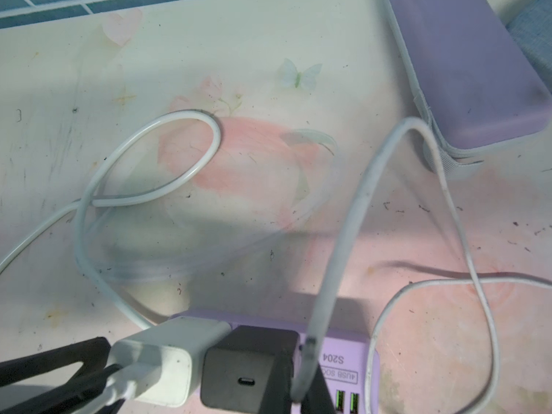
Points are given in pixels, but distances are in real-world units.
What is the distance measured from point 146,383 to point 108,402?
0.014 metres

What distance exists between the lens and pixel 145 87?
290 mm

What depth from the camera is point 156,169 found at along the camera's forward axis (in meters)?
0.262

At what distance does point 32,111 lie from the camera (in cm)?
31.3

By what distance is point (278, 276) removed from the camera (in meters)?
0.212

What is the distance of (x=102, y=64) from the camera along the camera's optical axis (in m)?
0.310

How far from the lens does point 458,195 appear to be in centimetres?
20.0

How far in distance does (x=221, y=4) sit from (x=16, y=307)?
0.369 meters

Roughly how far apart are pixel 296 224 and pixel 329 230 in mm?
29

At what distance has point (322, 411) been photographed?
62mm

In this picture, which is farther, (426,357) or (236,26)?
(236,26)

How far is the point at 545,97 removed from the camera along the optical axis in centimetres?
16.0

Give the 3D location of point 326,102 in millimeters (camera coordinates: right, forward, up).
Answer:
(50, 243, 96)

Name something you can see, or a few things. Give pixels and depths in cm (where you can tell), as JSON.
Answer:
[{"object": "white cable", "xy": [349, 216]}, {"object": "purple power strip", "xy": [348, 355], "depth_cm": 16.3}, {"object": "black charger", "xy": [244, 368], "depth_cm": 12.5}]

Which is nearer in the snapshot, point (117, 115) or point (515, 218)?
point (515, 218)

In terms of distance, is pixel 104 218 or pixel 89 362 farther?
pixel 104 218

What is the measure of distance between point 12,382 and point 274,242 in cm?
16.9

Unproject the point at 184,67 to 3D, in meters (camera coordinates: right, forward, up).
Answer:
(-0.101, 0.286, 0.144)
